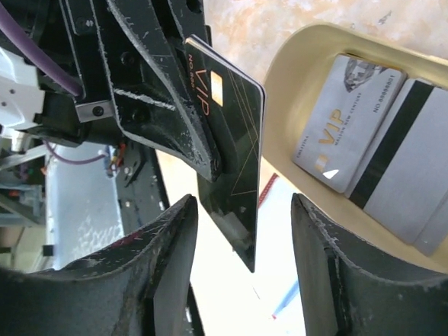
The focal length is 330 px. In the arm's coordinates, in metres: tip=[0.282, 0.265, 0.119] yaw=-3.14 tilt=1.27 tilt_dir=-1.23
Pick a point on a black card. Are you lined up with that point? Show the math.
Black card: at (229, 92)
Where the gripper would land if it went straight down: (244, 200)
Offset right in the image ~ 0.031 m, ignoring height (the point only appears left of the landing spot because of the viewpoint)
Offset up in the image ~ 0.031 m
Image right, in the arm's axes = (cos(yaw), sin(yaw)) = (cos(-3.14), sin(-3.14)) = (-1.000, -0.002)
Image up, in the arm's axes = (-sin(yaw), cos(yaw)) = (0.002, -1.000)
Move = offset right * image right + offset up * image up = 0.031 * (-1.000, -0.002) + 0.031 * (0.002, -1.000) = (-0.031, -0.031) m
Goal = tip + move = (0.282, 0.265) + (-0.031, -0.031) = (0.251, 0.234) m
Distance to move = sqrt((-0.031)**2 + (-0.031)**2) = 0.044 m
Lined up (within 0.02 m)? 0.044 >= 0.02, so no
